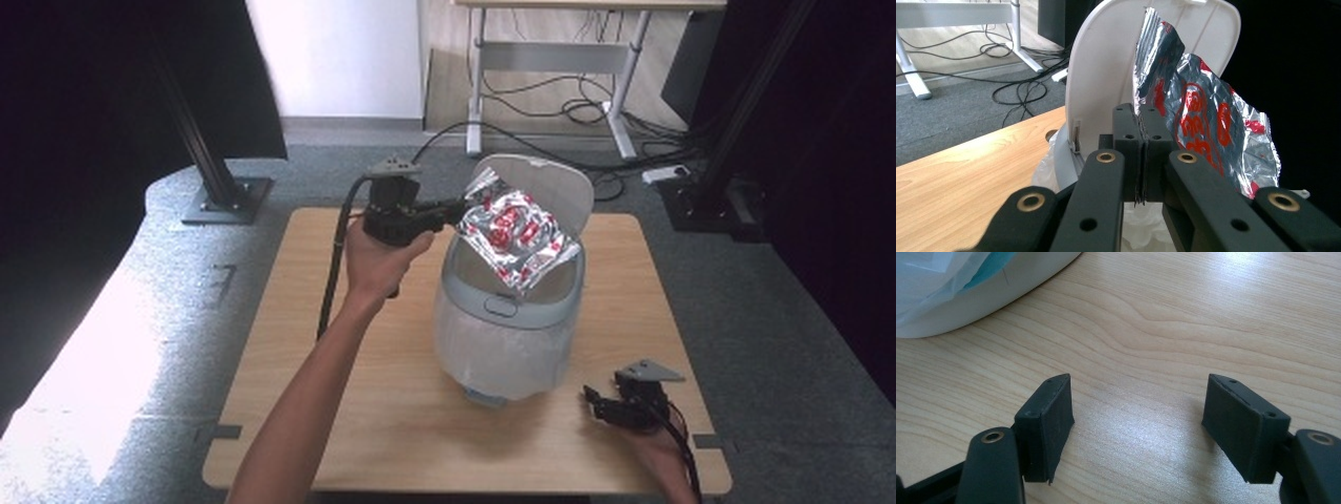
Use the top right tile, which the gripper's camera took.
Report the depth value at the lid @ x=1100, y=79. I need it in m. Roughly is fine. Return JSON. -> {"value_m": 0.16}
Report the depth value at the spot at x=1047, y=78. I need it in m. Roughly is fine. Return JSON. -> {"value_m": 1.77}
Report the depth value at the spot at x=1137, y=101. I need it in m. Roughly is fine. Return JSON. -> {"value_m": 0.12}
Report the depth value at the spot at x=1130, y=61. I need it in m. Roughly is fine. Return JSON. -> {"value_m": 0.17}
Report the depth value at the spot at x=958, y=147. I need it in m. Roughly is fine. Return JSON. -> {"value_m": 0.44}
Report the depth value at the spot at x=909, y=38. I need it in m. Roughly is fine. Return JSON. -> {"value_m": 1.69}
